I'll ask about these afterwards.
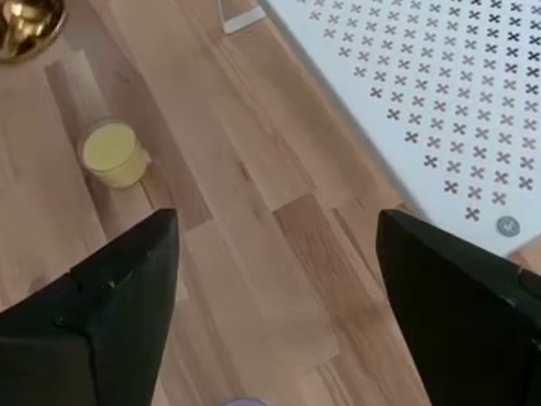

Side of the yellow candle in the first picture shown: left.
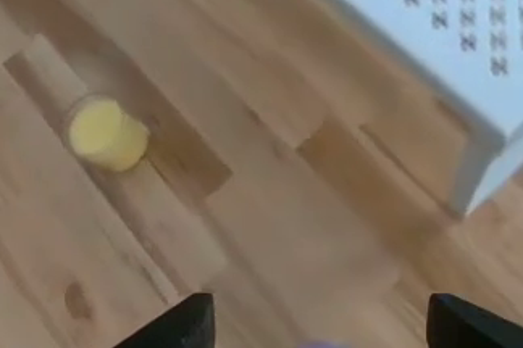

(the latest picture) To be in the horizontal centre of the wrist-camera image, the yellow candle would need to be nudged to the right.
